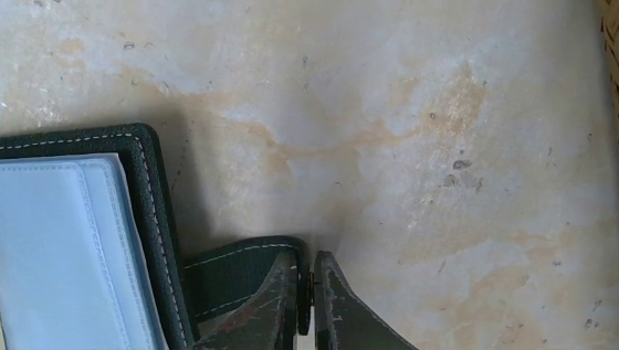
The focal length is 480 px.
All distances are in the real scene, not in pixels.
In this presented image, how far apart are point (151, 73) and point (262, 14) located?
35mm

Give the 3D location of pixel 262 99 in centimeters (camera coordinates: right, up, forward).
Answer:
(-1.3, 2.1, 13.6)

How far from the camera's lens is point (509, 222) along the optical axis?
0.144 meters

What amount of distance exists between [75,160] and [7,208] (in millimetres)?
31

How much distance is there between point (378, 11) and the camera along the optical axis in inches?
5.01

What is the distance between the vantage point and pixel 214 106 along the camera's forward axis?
5.41 inches

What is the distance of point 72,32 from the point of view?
0.437 ft

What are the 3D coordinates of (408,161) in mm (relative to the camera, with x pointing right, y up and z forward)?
(29, 4, 139)

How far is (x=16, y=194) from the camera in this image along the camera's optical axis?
0.137 metres

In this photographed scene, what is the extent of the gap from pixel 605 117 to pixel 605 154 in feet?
0.035

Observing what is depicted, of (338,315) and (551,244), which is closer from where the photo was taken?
(338,315)

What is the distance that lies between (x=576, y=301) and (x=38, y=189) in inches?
6.62

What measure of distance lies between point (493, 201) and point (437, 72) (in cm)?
4.3

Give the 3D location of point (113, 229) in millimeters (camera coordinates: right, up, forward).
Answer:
(-54, -15, 133)

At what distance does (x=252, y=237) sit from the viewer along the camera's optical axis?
0.150 metres

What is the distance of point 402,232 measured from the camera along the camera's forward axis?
147 mm

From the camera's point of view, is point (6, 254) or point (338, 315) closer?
point (338, 315)

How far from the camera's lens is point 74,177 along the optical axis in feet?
0.427

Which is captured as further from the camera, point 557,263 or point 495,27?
point 557,263

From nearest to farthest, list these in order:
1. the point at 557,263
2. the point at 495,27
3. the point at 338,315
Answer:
the point at 338,315, the point at 495,27, the point at 557,263

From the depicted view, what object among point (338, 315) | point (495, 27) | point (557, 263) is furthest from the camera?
point (557, 263)

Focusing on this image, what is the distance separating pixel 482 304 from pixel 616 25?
0.090 m

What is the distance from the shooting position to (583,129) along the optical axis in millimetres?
134
